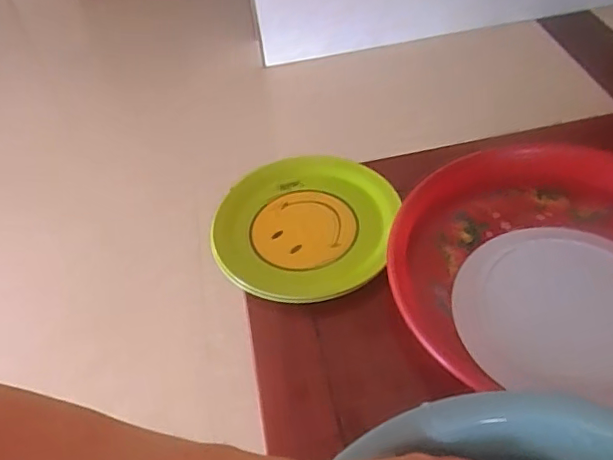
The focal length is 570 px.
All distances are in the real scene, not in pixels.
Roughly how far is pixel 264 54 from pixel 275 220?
5.776ft

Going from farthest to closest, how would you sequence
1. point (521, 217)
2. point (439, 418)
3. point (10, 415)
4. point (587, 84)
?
1. point (587, 84)
2. point (521, 217)
3. point (439, 418)
4. point (10, 415)

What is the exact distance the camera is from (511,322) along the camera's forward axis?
50.7 cm

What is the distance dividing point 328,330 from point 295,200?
0.165 meters

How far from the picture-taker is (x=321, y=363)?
50.6 centimetres

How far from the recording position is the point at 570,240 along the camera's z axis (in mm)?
537

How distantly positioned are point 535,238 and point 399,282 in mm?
140

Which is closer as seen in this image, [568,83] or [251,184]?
[251,184]

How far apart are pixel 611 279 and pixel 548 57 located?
185.9cm

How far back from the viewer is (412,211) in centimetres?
56.2

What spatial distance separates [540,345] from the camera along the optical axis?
1.607 feet

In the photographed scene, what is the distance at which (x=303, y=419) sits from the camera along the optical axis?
48.9 cm

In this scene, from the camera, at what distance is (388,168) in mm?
673

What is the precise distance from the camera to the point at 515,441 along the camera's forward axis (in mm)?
348

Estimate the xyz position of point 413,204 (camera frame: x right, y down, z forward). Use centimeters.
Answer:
(10.7, -2.5, 56.6)

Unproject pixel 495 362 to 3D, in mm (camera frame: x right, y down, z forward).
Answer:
(165, 115, 494)

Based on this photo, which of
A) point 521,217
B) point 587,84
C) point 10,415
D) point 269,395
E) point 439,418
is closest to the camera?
point 10,415

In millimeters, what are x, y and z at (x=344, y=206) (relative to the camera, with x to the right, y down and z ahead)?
(41, -25, 612)

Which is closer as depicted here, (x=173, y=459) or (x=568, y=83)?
(x=173, y=459)

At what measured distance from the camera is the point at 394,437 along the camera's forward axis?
0.346m

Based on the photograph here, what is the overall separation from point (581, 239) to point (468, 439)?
276 mm

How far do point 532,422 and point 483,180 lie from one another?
0.996 feet
